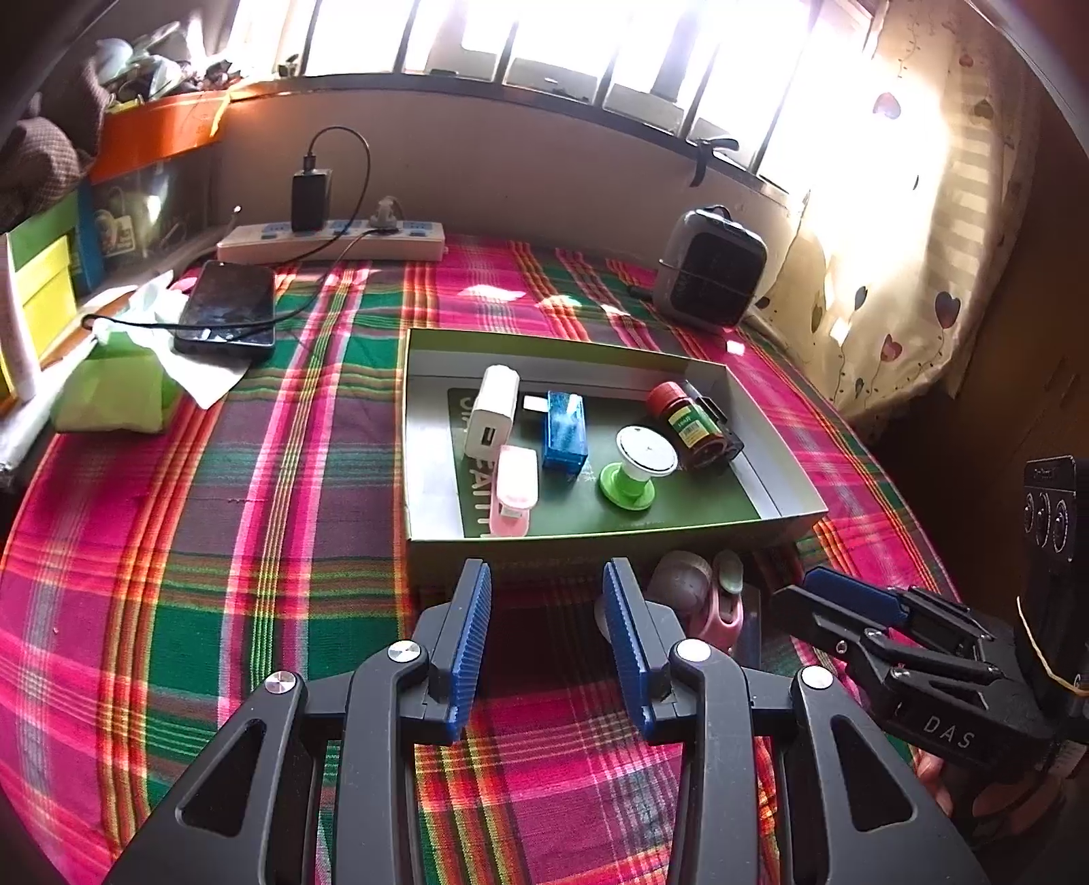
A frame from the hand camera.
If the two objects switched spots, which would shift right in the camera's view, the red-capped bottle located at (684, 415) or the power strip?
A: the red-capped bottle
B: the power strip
B: the power strip
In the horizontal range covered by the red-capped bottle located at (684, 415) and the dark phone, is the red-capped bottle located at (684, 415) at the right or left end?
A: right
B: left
A: right
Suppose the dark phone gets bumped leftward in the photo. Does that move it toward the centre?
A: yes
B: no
B: no
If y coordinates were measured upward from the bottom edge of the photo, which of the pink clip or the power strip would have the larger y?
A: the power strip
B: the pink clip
A: the power strip
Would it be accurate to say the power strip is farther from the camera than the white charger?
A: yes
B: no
A: yes
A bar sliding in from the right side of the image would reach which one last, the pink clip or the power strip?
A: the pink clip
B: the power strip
B: the power strip
